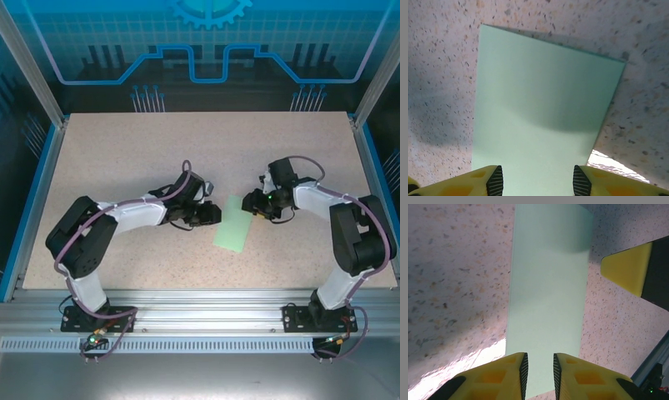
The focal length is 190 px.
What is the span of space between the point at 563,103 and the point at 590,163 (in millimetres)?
38

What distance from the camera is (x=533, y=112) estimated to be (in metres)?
0.12

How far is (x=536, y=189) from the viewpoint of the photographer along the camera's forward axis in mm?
135

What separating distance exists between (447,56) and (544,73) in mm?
92

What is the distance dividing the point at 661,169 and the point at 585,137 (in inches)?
1.51

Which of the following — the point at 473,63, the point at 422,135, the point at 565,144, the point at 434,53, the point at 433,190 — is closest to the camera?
the point at 433,190

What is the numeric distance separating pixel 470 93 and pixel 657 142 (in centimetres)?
12.8

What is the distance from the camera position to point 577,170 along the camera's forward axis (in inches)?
3.45

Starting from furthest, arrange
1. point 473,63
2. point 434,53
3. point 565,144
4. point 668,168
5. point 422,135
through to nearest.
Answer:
point 422,135, point 434,53, point 473,63, point 565,144, point 668,168

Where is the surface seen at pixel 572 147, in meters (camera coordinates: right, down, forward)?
(0.020, 0.030, 0.112)

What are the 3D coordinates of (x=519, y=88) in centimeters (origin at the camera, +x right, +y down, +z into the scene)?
(-1.3, -0.6, 12.3)

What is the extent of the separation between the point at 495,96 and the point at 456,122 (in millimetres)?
59

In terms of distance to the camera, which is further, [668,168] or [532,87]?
[532,87]

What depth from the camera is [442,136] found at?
0.19m

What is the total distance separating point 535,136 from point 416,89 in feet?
0.49

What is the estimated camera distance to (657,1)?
7.6 centimetres

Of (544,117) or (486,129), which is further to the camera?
(486,129)

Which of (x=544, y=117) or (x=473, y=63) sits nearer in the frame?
(x=544, y=117)

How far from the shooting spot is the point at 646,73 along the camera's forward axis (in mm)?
83

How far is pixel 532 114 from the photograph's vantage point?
0.12 meters

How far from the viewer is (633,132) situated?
0.300 ft

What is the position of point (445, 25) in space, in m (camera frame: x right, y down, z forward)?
(-0.073, -0.056, 0.146)

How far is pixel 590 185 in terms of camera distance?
0.224 feet
